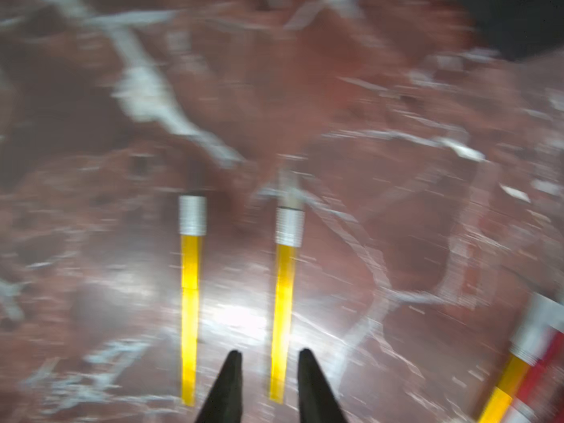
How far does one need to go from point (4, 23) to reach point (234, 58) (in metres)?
0.106

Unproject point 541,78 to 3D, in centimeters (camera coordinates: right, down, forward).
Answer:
(17.9, -8.7, 19.6)

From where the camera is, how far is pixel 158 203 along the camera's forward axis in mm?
143

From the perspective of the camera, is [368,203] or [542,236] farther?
[542,236]

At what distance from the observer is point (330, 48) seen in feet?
0.511

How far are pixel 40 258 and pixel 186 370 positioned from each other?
9.8 cm

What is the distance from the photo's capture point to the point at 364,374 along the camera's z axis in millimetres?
191

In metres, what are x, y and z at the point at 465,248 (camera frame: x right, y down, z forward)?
(0.129, 0.024, 0.199)

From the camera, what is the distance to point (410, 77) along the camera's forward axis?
0.560 feet

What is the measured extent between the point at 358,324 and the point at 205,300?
10.2cm

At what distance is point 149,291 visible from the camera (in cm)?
14.8

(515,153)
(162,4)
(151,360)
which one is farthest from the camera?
(515,153)

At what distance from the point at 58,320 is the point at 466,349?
0.888ft

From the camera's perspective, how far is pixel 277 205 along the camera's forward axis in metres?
0.160

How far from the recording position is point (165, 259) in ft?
0.484

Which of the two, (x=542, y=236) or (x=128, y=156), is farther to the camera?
(x=542, y=236)

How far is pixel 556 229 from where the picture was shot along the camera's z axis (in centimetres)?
21.8

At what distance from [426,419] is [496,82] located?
23.1 centimetres

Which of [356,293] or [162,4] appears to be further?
[356,293]

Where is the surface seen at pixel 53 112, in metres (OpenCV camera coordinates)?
(-0.112, -0.046, 0.125)

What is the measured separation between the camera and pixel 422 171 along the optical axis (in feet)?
0.595

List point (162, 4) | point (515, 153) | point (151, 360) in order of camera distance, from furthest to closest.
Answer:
point (515, 153), point (151, 360), point (162, 4)

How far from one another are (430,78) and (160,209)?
18.0 cm
